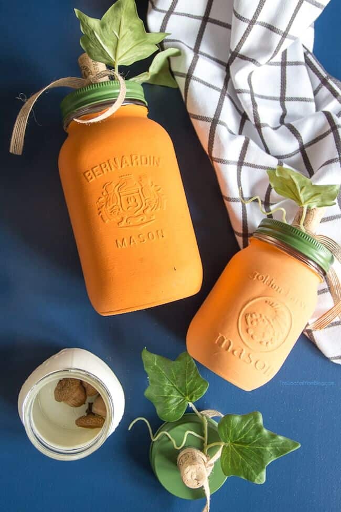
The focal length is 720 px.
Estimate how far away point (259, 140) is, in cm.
63.6
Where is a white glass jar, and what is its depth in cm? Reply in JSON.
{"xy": [63, 416], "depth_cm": 61.4}
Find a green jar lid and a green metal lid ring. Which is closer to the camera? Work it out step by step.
Green jar lid: at (170, 456), depth ≈ 62.7 cm
Green metal lid ring: at (99, 95), depth ≈ 55.3 cm
Depths: 55.3 < 62.7
Closer: green metal lid ring
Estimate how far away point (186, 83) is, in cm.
61.4
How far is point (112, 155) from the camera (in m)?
0.559
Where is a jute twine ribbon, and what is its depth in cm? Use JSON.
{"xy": [72, 85], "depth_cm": 58.1}
